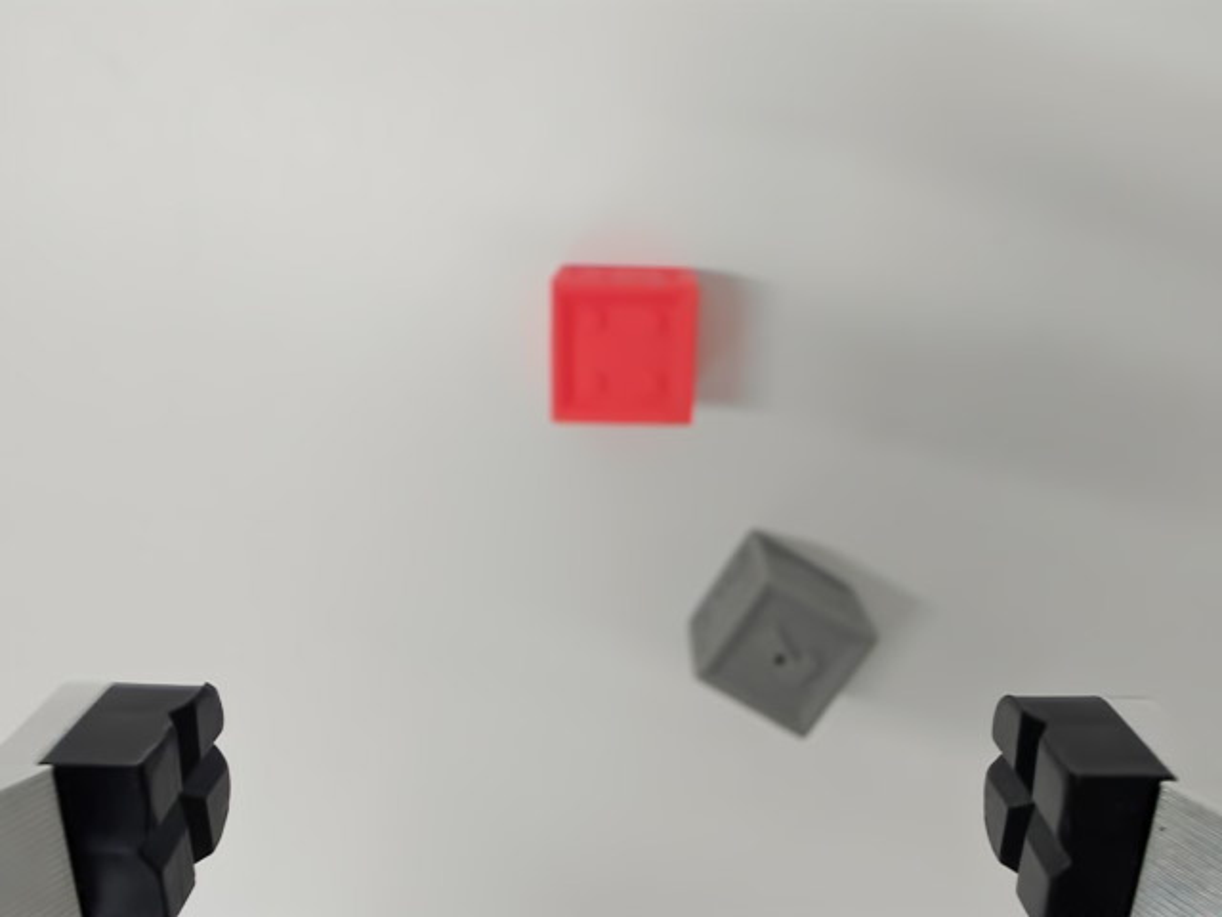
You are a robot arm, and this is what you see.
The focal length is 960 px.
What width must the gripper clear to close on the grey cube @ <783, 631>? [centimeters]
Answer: 7.0 centimeters
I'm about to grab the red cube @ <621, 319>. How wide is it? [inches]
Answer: 2.1 inches
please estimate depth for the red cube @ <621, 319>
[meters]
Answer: 0.358 meters
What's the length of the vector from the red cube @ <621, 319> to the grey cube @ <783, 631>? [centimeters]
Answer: 14.1 centimeters
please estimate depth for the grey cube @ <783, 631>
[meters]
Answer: 0.390 meters
